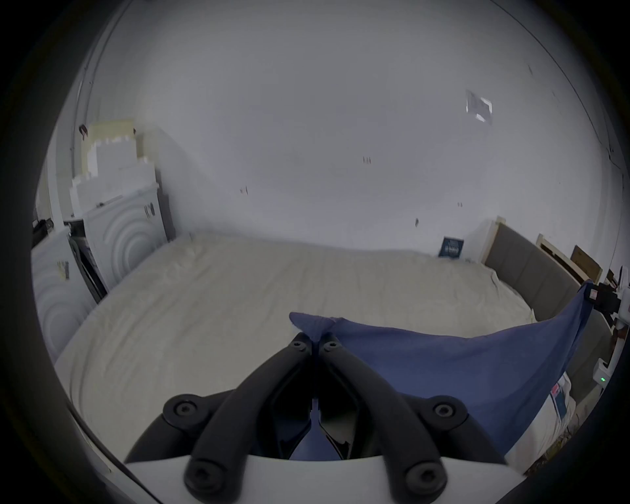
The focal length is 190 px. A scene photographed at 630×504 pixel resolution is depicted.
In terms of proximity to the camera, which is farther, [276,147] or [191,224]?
[191,224]

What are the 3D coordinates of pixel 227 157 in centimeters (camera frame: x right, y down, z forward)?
(-48.4, -52.8, 86.6)

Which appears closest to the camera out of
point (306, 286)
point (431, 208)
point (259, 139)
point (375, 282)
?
point (306, 286)

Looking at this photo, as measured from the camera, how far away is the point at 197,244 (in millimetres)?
875

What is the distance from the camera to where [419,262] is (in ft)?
2.914

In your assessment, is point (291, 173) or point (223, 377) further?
point (291, 173)

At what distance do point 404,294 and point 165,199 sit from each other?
1.553 metres

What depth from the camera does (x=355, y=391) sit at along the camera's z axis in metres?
0.056

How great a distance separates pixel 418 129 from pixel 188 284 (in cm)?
126.4

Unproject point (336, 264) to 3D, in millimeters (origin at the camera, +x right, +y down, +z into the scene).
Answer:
(96, 56, 831)

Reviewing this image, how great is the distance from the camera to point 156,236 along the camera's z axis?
0.901m

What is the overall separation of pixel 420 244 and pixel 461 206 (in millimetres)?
359

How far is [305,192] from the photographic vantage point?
933mm

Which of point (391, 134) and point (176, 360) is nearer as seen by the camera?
point (176, 360)

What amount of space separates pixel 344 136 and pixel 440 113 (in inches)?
21.95

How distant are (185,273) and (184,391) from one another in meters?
0.514

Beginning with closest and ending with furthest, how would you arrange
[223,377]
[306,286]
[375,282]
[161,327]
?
1. [223,377]
2. [161,327]
3. [306,286]
4. [375,282]

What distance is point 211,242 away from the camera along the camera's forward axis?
0.916m

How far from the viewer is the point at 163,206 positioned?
1021 mm

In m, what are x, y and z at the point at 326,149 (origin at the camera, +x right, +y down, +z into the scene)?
(0.054, -0.504, 0.821)

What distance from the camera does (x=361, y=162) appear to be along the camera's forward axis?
2.740 feet

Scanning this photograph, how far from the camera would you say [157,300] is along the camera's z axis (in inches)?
19.90

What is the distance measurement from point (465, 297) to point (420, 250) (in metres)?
0.447
